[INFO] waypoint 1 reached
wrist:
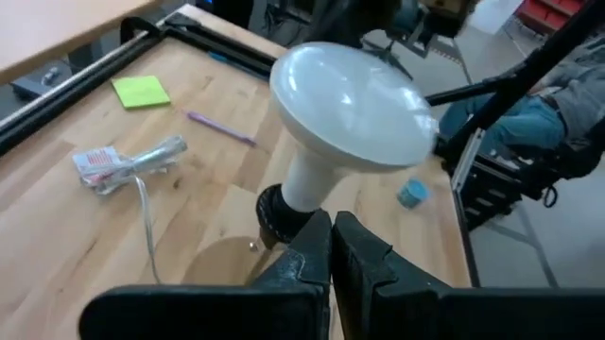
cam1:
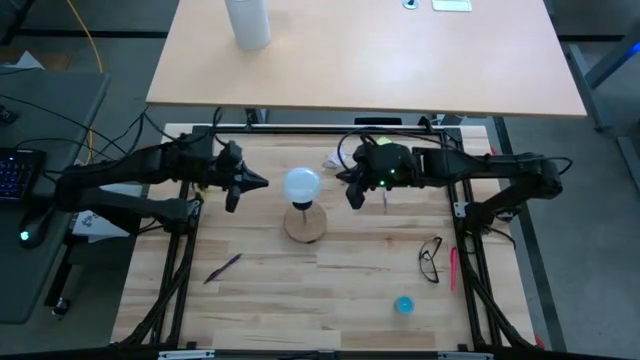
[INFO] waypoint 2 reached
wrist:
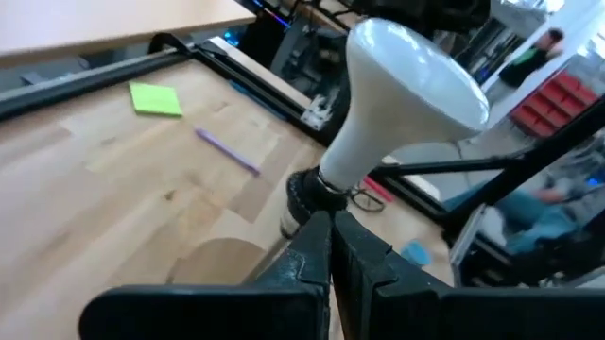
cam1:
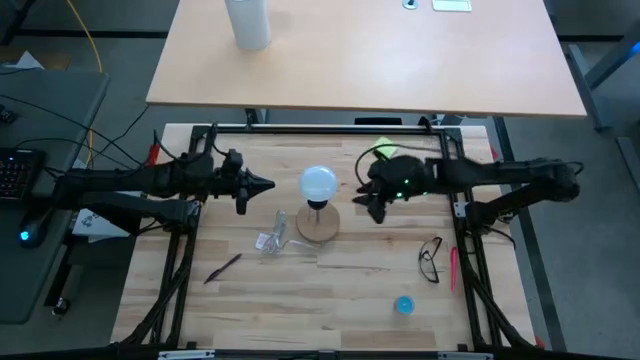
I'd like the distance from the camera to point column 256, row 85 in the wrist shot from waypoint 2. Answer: ~28.9 in
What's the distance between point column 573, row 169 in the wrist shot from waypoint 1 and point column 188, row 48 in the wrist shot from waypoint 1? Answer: ~36.3 in
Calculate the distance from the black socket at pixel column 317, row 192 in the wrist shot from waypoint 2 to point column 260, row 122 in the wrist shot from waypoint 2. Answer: ~18.0 in
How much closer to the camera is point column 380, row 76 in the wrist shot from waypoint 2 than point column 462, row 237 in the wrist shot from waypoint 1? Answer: 18.2 in
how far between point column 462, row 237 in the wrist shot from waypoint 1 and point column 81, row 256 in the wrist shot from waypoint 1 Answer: ~24.4 in
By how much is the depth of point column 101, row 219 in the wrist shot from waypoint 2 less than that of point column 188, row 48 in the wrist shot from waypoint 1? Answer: 13.0 in
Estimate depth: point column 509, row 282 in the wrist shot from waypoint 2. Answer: ~29.7 in
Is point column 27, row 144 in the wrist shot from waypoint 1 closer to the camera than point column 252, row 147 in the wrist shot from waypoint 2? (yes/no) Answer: yes
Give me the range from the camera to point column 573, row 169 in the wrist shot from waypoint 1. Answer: ~27.8 in
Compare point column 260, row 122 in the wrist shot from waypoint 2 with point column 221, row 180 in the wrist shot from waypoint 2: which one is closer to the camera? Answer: point column 221, row 180 in the wrist shot from waypoint 2
